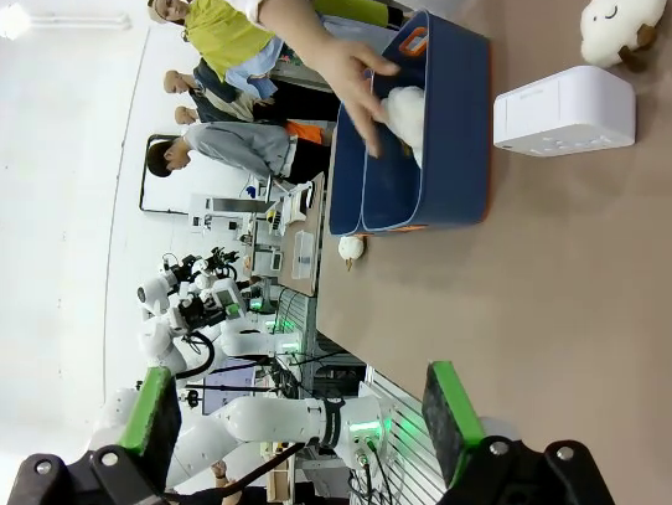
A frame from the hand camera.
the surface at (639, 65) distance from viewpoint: 29.3 cm
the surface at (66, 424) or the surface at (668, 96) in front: the surface at (668, 96)
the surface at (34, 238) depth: 427.9 cm
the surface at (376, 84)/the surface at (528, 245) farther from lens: the surface at (376, 84)
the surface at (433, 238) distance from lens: 65.5 cm
